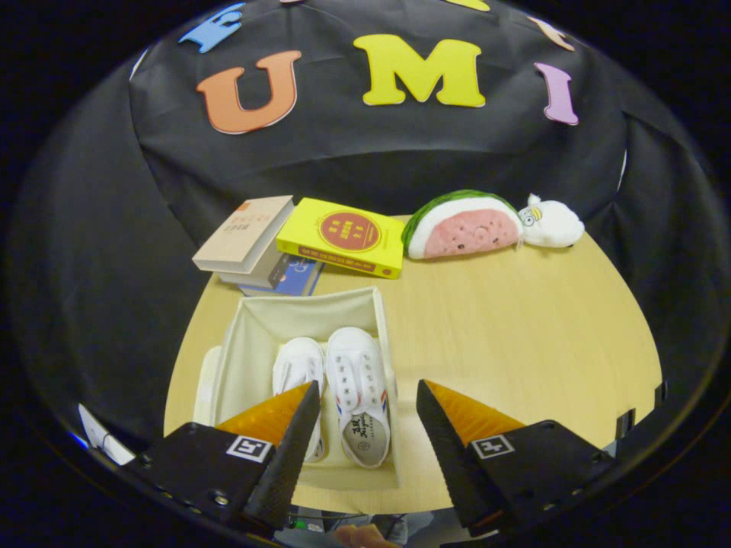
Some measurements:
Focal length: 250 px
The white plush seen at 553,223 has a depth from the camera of 0.462 m.
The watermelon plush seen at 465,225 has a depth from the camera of 0.469 m.
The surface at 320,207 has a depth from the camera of 0.566 m.
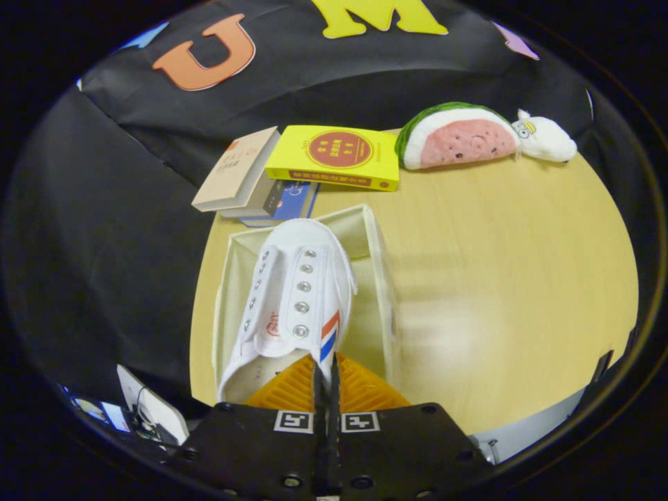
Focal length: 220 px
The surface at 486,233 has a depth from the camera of 0.325 m.
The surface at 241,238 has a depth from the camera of 0.273 m.
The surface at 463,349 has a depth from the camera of 0.254 m.
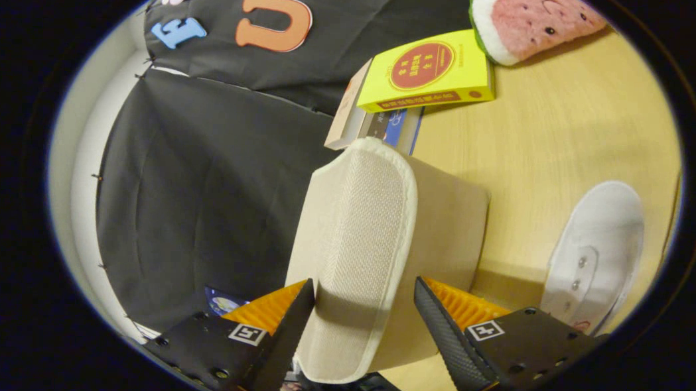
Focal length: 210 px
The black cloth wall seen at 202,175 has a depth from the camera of 0.843 m.
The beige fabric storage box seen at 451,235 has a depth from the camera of 0.169 m.
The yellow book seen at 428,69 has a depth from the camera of 0.276 m.
